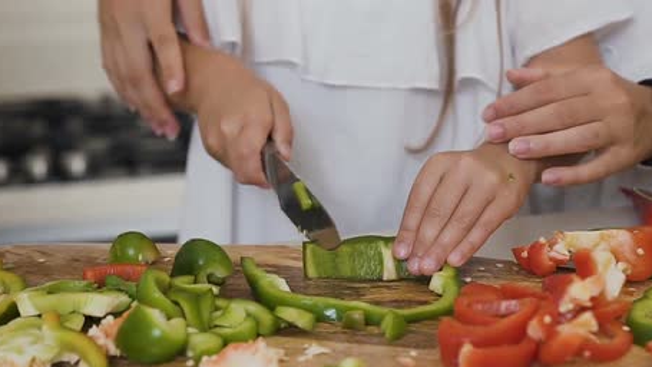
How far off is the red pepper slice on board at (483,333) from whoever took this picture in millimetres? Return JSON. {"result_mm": 963}
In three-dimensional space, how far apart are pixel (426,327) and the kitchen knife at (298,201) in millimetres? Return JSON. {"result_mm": 160}
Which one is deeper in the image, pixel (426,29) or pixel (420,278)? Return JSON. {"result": "pixel (426,29)"}
